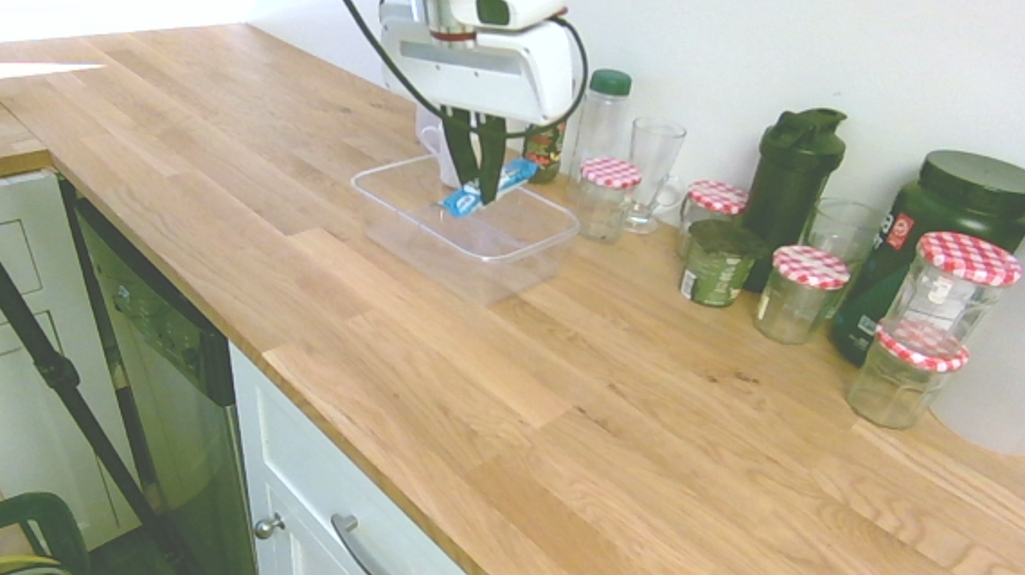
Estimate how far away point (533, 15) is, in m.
0.534
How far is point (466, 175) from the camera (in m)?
0.691
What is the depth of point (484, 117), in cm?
63.7
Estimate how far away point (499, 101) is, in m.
0.607
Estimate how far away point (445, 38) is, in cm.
59.1
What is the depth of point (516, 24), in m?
0.538
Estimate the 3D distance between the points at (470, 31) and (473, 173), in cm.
14.6
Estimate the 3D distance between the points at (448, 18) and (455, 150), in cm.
13.7
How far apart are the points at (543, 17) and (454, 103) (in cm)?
12.7
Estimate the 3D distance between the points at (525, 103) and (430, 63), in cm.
10.8
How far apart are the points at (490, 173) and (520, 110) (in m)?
0.085
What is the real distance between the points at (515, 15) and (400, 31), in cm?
14.6
